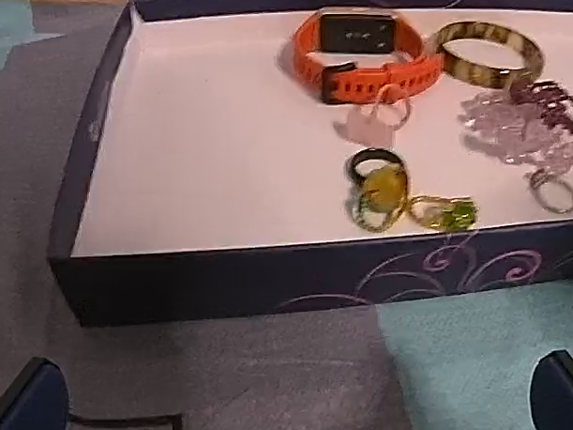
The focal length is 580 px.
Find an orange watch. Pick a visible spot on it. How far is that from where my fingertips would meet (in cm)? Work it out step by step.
Where the fingertips would meet: at (296, 348), depth ≈ 13.1 cm
Orange watch: at (331, 29), depth ≈ 29.0 cm
Ahead = object depth - fingertip depth = 29.0 - 13.1 = 15.9 cm
Right of the fingertips ≈ 1.8 cm
Down from the fingertips ≈ -12.2 cm
Distance = √(ahead² + right² + down²) = √(15.9² + 1.8² + (-12.2)²) = 20.1 cm
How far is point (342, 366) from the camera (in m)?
0.165
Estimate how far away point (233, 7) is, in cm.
29.8
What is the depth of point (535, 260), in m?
0.175
